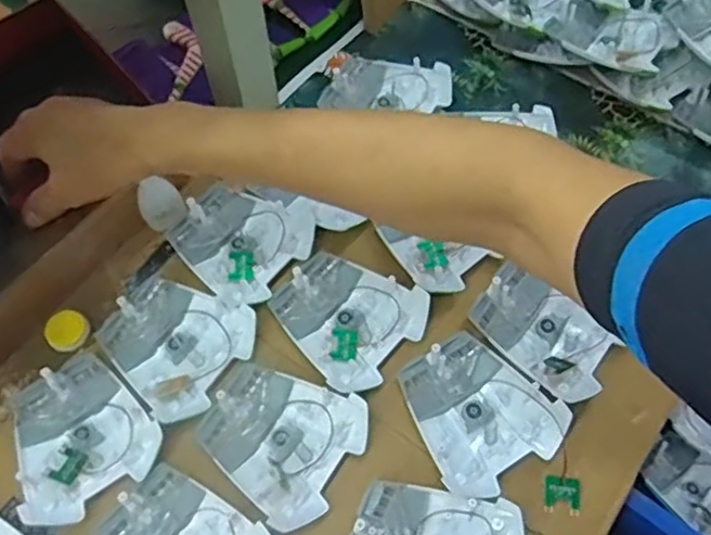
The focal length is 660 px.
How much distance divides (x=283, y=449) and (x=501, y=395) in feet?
0.537

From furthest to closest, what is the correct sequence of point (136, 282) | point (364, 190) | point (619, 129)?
point (619, 129) → point (136, 282) → point (364, 190)

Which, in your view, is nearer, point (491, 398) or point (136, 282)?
point (491, 398)

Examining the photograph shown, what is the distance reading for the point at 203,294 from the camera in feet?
1.716

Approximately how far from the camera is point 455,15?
2.212 ft

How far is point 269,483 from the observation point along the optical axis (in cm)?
45.7

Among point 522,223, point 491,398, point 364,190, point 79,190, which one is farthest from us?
point 491,398

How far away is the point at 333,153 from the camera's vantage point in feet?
1.274

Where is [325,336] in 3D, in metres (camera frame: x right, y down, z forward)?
(-0.023, 0.053, 0.505)

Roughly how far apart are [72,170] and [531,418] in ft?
1.173

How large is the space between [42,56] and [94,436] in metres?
0.329

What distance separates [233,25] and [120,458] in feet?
1.052

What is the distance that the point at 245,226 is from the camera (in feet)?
1.825

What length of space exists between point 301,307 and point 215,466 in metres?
0.133

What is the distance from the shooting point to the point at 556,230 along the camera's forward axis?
13.04 inches

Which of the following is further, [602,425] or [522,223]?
[602,425]

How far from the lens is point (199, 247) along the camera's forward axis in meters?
0.551

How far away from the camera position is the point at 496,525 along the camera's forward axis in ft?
1.433

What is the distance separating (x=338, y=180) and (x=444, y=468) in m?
0.213

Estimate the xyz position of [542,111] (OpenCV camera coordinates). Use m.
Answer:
(0.164, -0.137, 0.581)

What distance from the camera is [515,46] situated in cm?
65.2

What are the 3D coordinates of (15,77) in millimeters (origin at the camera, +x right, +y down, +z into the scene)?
(-292, -163, 570)

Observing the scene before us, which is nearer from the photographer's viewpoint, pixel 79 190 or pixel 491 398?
pixel 79 190
